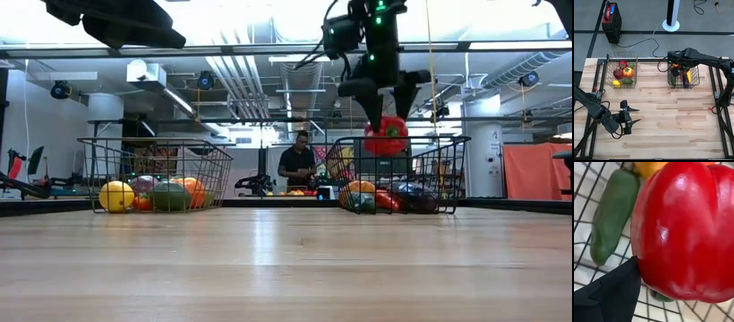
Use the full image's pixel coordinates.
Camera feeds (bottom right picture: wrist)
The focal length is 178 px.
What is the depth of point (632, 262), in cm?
9.5
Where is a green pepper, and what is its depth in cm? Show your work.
Pixel: (611, 215)
Edge pixels: (593, 260), (631, 169)
Apparent size = sqrt((631 - 593)^2 + (260 - 169)^2) = 99 px
True size ≈ 12.5 cm
Distance = focal length * true size / apparent size = 178 * 12.5 / 99 = 22.5 cm
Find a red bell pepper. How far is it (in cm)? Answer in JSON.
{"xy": [695, 232], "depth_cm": 8.4}
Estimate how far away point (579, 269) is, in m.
0.239
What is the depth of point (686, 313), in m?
0.293
